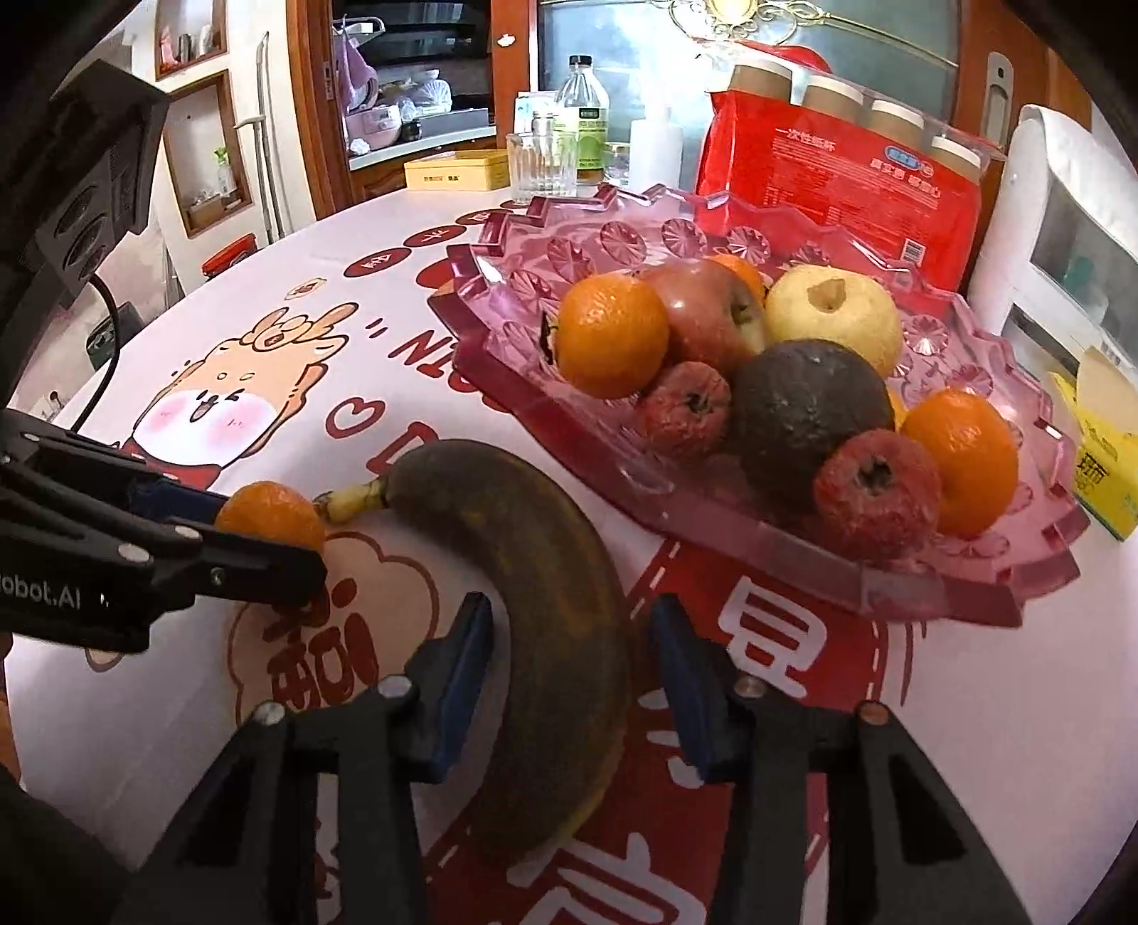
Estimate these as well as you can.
Image-space vertical direction of the banana located at 471,496 relative to the yellow box located at 468,171: up or down?
down
left or right: which way does the red package located at 772,152 go to reach the yellow box located at 468,171?
left
In the picture, would the red package located at 772,152 be moved right or left to get to the banana located at 471,496?
left
Can you confirm whether the orange located at 610,341 is wider than 6 centimeters?
no
